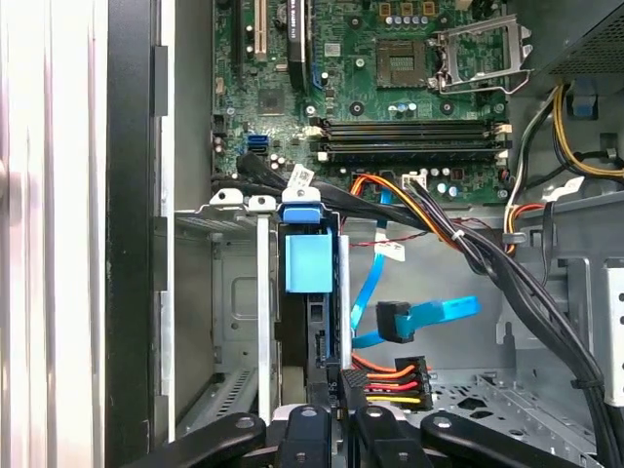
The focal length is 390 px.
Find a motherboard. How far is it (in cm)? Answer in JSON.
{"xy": [326, 85], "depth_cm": 32.2}
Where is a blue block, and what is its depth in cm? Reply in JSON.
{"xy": [308, 253], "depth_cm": 17.6}
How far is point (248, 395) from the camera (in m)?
0.254
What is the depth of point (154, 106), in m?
0.166
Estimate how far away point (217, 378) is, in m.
0.320
